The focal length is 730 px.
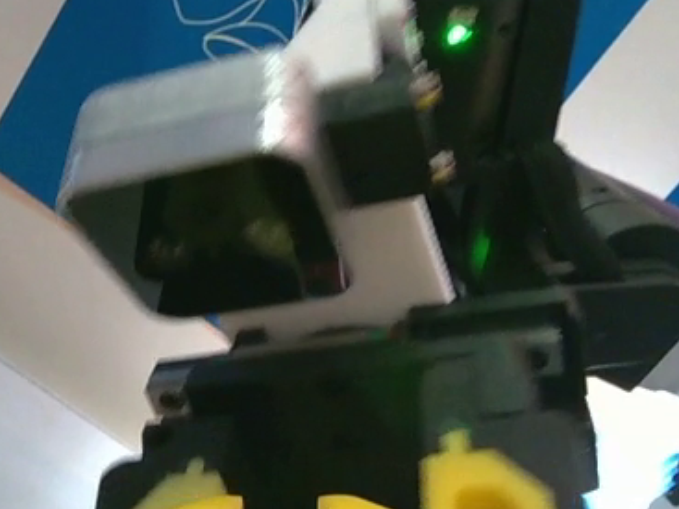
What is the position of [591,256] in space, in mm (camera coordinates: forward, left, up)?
(221, -73, -1)

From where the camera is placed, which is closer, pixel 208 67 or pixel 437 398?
pixel 208 67

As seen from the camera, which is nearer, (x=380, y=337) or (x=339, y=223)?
(x=339, y=223)

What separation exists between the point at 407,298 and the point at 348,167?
0.155 ft

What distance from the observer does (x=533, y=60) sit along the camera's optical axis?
0.663 ft

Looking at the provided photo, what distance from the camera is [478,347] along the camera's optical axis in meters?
0.148

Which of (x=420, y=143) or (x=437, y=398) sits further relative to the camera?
(x=437, y=398)

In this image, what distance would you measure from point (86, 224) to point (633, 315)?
0.553ft

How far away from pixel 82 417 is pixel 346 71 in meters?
0.643

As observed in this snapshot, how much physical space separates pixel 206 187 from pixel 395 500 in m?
0.082

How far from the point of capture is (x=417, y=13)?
0.586 ft

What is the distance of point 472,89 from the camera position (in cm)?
19.1

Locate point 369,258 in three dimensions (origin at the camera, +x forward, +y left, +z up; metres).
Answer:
(0.140, -0.005, -0.001)

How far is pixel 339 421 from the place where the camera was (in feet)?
0.488

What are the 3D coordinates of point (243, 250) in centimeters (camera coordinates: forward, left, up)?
(12.5, 1.7, 0.1)

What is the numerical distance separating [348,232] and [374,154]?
21mm

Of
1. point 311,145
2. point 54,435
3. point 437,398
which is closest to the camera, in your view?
point 311,145

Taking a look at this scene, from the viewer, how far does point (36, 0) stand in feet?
2.110

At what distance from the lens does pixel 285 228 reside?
0.121 metres

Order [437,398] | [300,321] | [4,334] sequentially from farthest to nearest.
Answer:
[4,334]
[300,321]
[437,398]

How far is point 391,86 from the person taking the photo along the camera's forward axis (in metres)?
0.110

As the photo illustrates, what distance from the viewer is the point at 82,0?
642 millimetres

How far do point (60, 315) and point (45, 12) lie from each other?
29.6cm
